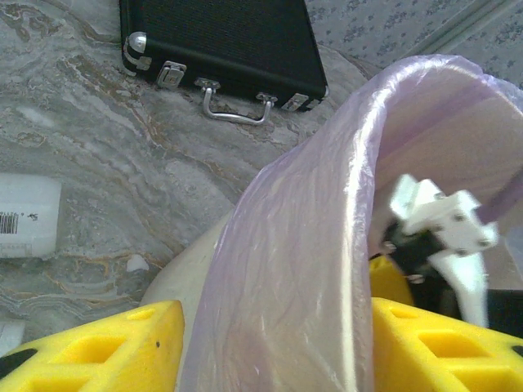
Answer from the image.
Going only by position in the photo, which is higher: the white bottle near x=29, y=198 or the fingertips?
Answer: The white bottle near x=29, y=198
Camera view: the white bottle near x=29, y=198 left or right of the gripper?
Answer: left
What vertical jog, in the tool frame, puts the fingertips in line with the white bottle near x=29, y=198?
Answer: Down 0.033 m
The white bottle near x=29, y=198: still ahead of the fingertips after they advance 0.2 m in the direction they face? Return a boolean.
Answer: False
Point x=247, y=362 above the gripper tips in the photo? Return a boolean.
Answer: False
